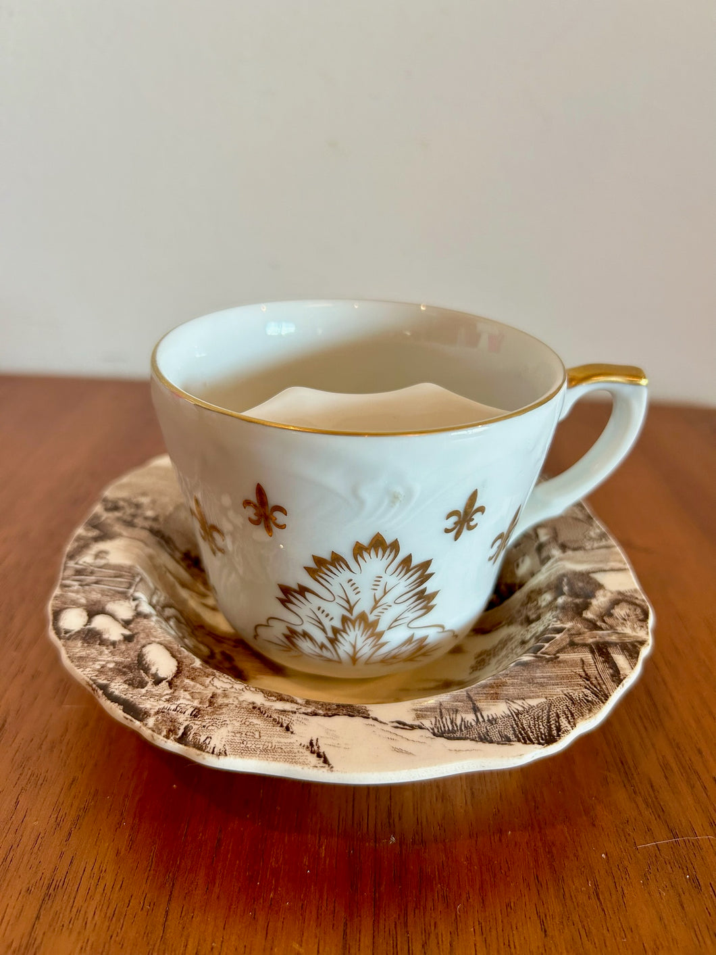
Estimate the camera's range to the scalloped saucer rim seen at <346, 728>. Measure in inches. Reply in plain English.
Depth: 6.4 inches.
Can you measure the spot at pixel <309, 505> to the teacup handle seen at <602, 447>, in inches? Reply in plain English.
Approximately 3.4 inches.
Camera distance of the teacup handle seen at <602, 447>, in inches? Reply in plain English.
Roughly 8.3 inches from the viewpoint.
